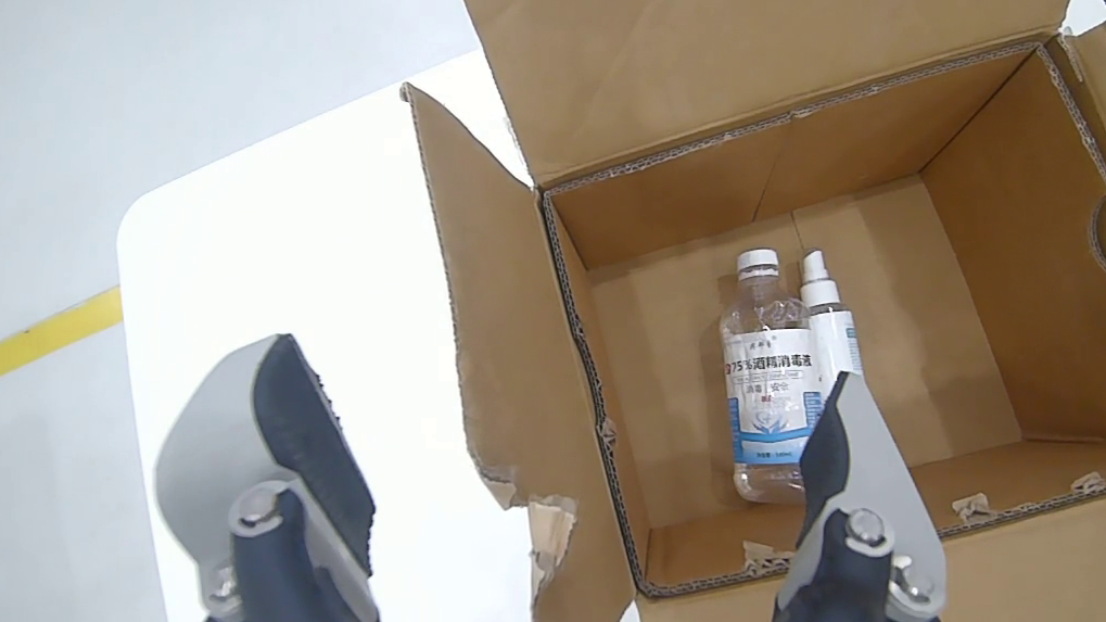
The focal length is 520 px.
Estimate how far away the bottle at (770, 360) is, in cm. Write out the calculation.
Actual span ≈ 18.3 cm
Endpoints: (760, 248), (783, 503)
Span in the image = √((783 - 760)² + (503 - 248)²) = 256 px
Distance from the camera = focal length · actual span / span in the image = 520 · 18.3 / 256 = 37.2 cm
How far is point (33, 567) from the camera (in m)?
1.201
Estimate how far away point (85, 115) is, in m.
1.368
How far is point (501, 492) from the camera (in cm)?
16.9
